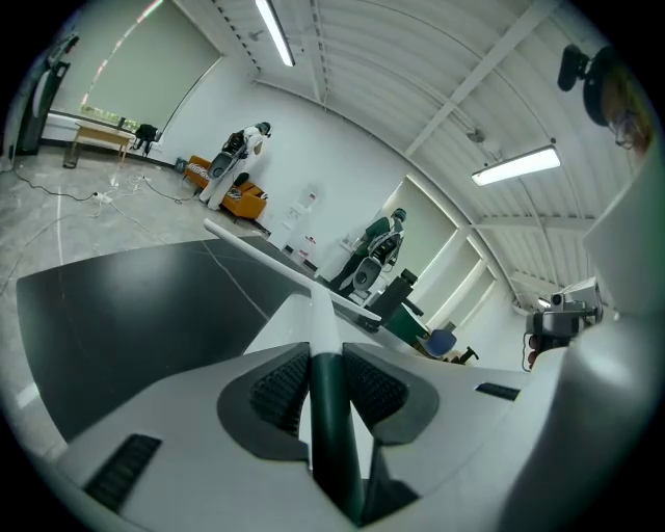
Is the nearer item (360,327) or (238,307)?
(238,307)

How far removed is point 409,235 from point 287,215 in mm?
2415

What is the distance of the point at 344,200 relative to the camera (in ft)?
9.16

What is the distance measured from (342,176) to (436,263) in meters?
2.70

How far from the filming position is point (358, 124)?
7.470 ft

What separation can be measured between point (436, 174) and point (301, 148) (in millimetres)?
2616

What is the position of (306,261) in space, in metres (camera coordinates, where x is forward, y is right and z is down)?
(3.076, -0.487, -0.114)

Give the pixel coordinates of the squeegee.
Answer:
(329, 437)

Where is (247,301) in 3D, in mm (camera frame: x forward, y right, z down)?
(231, -132, 56)

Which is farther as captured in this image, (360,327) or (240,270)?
(360,327)

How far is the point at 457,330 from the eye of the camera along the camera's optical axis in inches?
130.27

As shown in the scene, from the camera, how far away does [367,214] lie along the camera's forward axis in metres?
2.83

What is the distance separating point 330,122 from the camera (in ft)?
8.02

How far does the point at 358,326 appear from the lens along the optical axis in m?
0.40

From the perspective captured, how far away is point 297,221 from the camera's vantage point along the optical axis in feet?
8.57

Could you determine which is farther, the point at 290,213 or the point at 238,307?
the point at 290,213

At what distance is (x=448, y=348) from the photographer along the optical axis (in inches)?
82.97

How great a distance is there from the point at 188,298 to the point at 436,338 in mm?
3168
